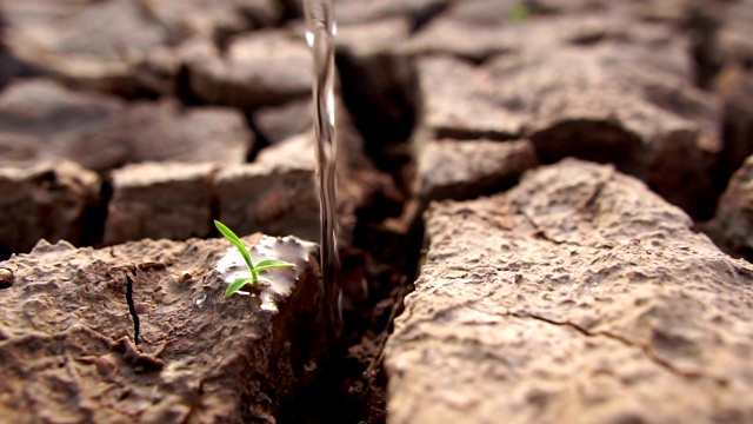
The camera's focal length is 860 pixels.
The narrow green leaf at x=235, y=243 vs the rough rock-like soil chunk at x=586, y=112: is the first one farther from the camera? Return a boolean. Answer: false
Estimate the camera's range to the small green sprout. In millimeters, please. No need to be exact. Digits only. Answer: 242
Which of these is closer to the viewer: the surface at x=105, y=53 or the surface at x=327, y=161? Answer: surface at x=327, y=161
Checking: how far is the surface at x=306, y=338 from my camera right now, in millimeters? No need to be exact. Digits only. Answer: 263
